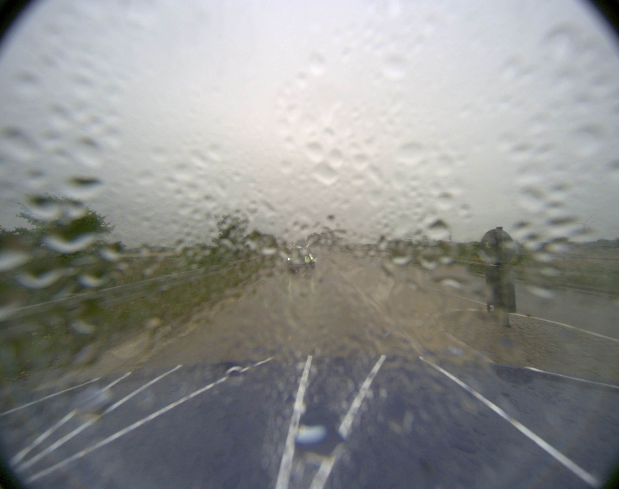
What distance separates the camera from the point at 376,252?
25839 mm

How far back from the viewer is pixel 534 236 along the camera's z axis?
478 inches

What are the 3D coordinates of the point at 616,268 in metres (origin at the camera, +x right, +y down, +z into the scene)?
(13.42, 0.94, 9.54)

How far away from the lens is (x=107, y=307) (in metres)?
3.47

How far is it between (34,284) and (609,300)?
1671 cm

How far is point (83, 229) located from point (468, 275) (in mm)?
16533

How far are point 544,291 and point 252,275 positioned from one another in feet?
39.0

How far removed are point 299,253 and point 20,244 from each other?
13.0 meters

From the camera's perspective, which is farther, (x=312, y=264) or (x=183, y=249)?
(x=312, y=264)

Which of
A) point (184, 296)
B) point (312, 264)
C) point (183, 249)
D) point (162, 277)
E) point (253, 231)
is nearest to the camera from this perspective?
point (184, 296)

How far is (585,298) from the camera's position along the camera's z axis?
7112mm

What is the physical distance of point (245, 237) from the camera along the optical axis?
75.3 ft

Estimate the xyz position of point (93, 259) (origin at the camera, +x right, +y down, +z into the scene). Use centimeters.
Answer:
(-768, 45, 770)

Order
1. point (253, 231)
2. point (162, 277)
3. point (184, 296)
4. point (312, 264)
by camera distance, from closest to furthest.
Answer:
point (184, 296), point (162, 277), point (312, 264), point (253, 231)

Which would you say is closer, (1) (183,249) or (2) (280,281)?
(2) (280,281)

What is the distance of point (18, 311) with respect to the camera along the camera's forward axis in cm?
737

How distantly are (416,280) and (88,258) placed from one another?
493 inches

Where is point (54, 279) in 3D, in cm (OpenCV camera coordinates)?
(-790, 100, 670)

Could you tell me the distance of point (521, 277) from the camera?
9.23 metres

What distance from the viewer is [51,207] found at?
782 cm

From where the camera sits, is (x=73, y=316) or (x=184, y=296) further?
(x=184, y=296)

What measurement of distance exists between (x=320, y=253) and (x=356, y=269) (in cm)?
1677

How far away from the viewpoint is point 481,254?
3.48 meters
